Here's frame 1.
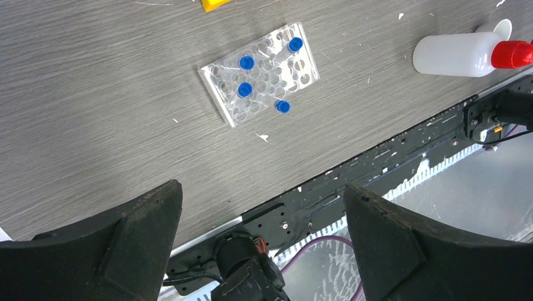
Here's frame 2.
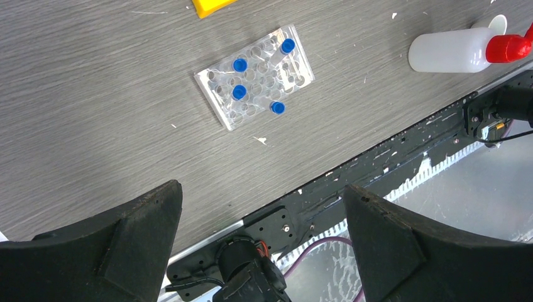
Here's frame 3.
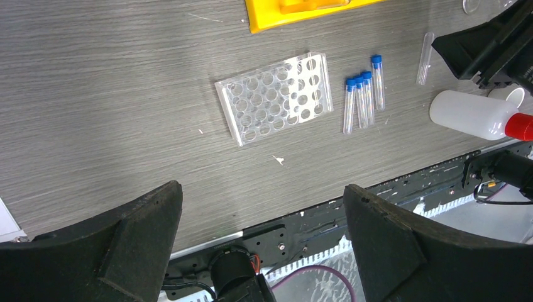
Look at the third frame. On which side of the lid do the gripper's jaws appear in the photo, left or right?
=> left
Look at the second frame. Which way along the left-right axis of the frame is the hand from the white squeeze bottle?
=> left
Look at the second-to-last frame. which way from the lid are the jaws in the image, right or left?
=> left
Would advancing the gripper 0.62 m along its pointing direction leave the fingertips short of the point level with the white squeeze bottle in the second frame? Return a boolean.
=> false
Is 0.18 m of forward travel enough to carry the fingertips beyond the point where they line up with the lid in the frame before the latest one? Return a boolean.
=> false
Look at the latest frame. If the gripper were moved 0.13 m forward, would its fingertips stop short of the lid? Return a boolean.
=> true
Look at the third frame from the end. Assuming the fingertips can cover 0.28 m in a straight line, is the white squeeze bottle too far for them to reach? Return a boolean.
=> true
